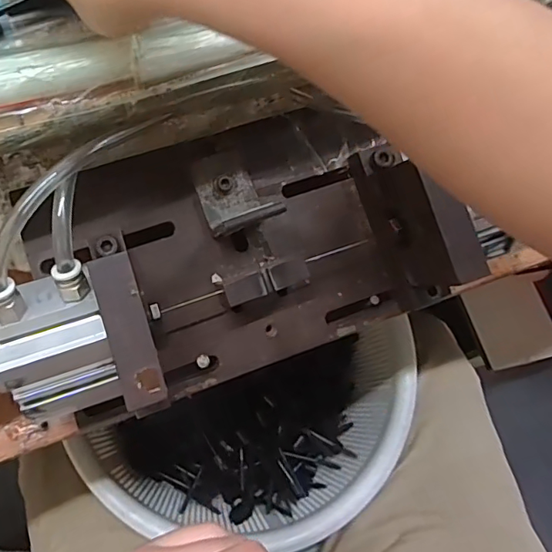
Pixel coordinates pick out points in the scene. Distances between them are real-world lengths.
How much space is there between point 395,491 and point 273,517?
118mm

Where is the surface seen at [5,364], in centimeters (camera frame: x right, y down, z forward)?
(-12.3, 4.0, 22.0)

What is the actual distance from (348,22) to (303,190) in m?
0.18

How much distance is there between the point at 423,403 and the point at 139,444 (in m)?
0.29

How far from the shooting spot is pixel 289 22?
5.76 inches

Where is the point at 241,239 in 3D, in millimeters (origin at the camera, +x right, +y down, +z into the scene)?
(-22, -24, 315)

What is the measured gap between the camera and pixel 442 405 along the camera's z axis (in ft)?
1.74

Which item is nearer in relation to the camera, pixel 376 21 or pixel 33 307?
pixel 376 21

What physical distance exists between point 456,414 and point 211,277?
339mm

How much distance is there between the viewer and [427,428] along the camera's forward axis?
1.669 ft

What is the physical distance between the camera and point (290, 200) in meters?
0.32

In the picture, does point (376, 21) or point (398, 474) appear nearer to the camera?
point (376, 21)

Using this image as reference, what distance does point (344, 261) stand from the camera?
333 mm

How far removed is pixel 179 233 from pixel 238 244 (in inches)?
1.48

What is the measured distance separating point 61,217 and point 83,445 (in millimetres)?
303

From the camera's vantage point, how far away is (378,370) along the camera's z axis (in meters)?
0.59

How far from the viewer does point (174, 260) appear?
0.30m

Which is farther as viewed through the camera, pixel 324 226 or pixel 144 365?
pixel 324 226

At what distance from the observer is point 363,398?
1.897 ft

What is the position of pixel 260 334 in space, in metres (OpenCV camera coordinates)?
(-0.011, 0.034, 0.317)

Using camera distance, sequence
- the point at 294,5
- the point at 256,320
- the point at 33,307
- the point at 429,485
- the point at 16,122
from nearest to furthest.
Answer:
the point at 294,5 < the point at 16,122 < the point at 33,307 < the point at 256,320 < the point at 429,485

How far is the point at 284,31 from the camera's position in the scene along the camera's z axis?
14.9 cm

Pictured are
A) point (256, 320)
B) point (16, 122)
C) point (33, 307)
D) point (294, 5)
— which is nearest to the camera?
point (294, 5)
